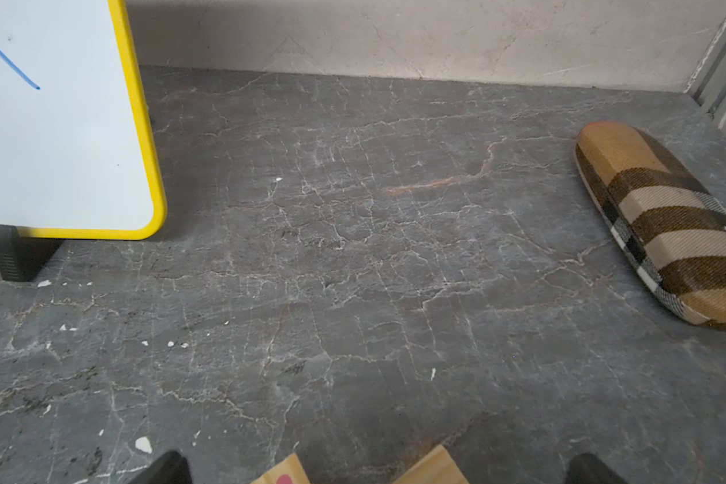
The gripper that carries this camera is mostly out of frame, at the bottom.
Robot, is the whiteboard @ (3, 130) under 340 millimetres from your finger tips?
yes
